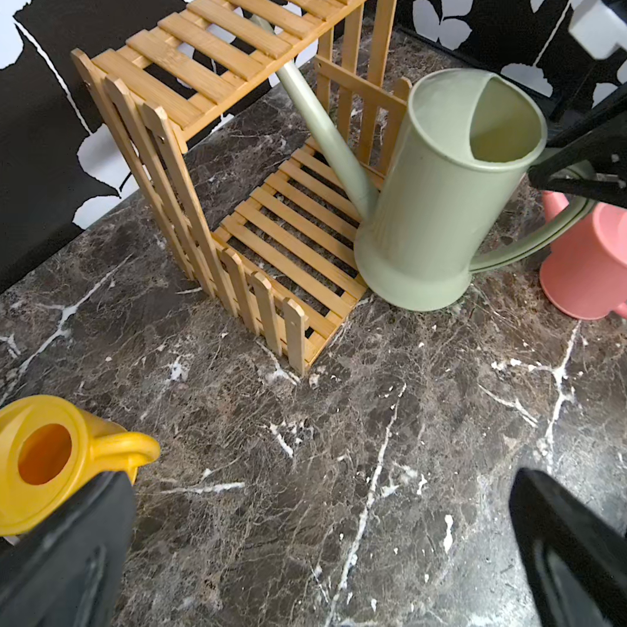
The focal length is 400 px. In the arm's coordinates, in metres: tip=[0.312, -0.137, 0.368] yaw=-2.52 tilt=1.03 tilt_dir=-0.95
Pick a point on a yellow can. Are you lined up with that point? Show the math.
Yellow can: pixel (22, 465)
Going straight down, the gripper lands at: (318, 519)
Error right in the image ≈ -0.232 m
Error up in the image ≈ 0.032 m
Image right, in the arm's axes = (cos(yaw), sin(yaw)) = (cos(-2.52), sin(-2.52)) = (-0.813, -0.582)
Image up, in the arm's axes = (-sin(yaw), cos(yaw)) = (0.582, -0.813)
Move = error right × image right + error up × image up = -0.232 × (-0.813, -0.582) + 0.032 × (0.582, -0.813) = (0.207, 0.109) m
New position = tip + move = (0.312, -0.137) + (0.207, 0.109) = (0.519, -0.028) m
Distance to move = √(0.207² + 0.109²) = 0.234 m
Lined up (within 0.02 m)? 0.234 ≥ 0.02, so no
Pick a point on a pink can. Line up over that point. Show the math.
Pink can: pixel (613, 264)
Going straight down, the gripper lands at: (318, 519)
Error right in the image ≈ 0.312 m
Error up in the image ≈ 0.212 m
Image right, in the arm's axes = (cos(yaw), sin(yaw)) = (cos(-2.52), sin(-2.52)) = (-0.813, -0.582)
Image up, in the arm's axes = (-sin(yaw), cos(yaw)) = (0.582, -0.813)
Move = error right × image right + error up × image up = 0.312 × (-0.813, -0.582) + 0.212 × (0.582, -0.813) = (-0.130, -0.354) m
New position = tip + move = (0.312, -0.137) + (-0.130, -0.354) = (0.182, -0.491) m
Distance to move = √((-0.130)² + (-0.354)²) = 0.377 m
Already lined up (within 0.02 m)? 0.377 ≥ 0.02, so no
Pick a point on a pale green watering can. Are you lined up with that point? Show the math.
Pale green watering can: pixel (437, 197)
Going straight down, the gripper lands at: (318, 519)
Error right in the image ≈ 0.100 m
Error up in the image ≈ 0.211 m
Image right, in the arm's axes = (cos(yaw), sin(yaw)) = (cos(-2.52), sin(-2.52)) = (-0.813, -0.582)
Image up, in the arm's axes = (-sin(yaw), cos(yaw)) = (0.582, -0.813)
Move = error right × image right + error up × image up = 0.100 × (-0.813, -0.582) + 0.211 × (0.582, -0.813) = (0.042, -0.230) m
New position = tip + move = (0.312, -0.137) + (0.042, -0.230) = (0.354, -0.367) m
Distance to move = √(0.042² + (-0.230)²) = 0.234 m
Lined up (within 0.02 m)? 0.234 ≥ 0.02, so no
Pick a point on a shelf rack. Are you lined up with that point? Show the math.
Shelf rack: pixel (254, 31)
Going straight down, the gripper lands at: (318, 519)
Error right in the image ≈ -0.051 m
Error up in the image ≈ 0.306 m
Image right, in the arm's axes = (cos(yaw), sin(yaw)) = (cos(-2.52), sin(-2.52)) = (-0.813, -0.582)
Image up, in the arm's axes = (-sin(yaw), cos(yaw)) = (0.582, -0.813)
Move = error right × image right + error up × image up = -0.051 × (-0.813, -0.582) + 0.306 × (0.582, -0.813) = (0.220, -0.219) m
New position = tip + move = (0.312, -0.137) + (0.220, -0.219) = (0.532, -0.356) m
Distance to move = √(0.220² + (-0.219)²) = 0.310 m
Lined up (within 0.02 m)? 0.310 ≥ 0.02, so no
